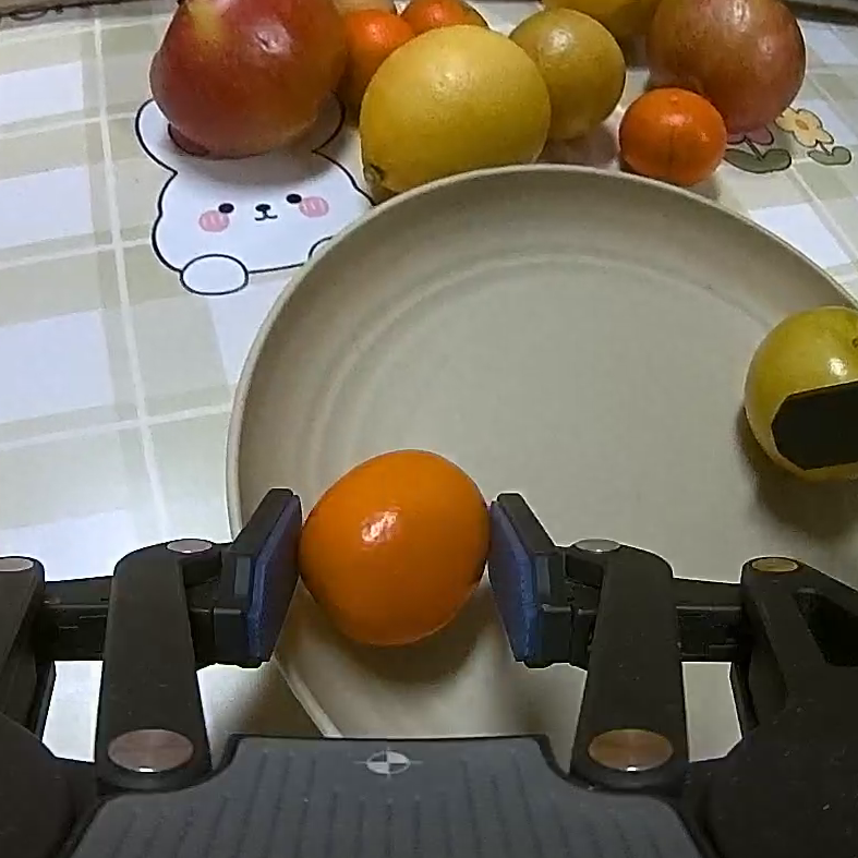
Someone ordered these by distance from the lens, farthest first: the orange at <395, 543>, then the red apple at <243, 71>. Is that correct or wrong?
wrong
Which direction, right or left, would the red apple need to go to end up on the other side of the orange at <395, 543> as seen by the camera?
right
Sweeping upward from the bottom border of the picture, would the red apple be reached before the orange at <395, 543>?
no
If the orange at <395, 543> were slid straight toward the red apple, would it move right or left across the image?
left
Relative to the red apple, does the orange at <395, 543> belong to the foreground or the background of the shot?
the foreground
